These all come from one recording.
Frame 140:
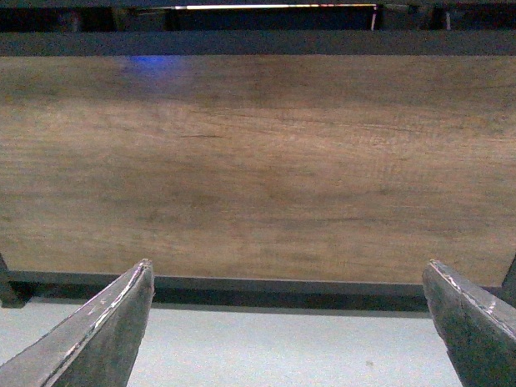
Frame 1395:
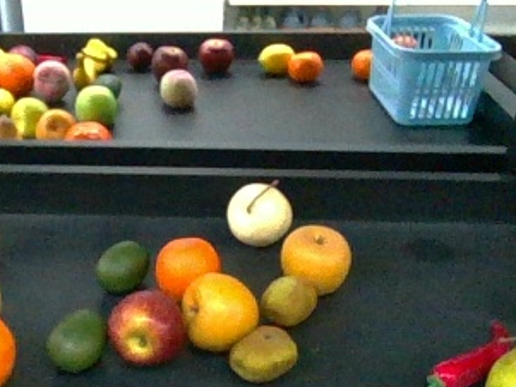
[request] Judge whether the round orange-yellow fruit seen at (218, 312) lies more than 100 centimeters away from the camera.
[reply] no
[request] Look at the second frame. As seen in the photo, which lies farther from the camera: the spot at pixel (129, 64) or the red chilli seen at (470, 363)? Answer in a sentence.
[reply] The spot at pixel (129, 64) is the more distant one.
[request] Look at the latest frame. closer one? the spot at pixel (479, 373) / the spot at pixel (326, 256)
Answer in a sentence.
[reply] That's the spot at pixel (479, 373).
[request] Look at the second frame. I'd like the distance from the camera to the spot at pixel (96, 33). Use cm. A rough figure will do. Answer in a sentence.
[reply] That's 174 centimeters.
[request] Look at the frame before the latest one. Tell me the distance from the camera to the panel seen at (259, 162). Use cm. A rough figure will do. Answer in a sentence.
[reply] It's about 51 centimeters away.
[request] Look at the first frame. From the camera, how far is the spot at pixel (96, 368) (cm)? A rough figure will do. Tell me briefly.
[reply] Around 7 centimeters.
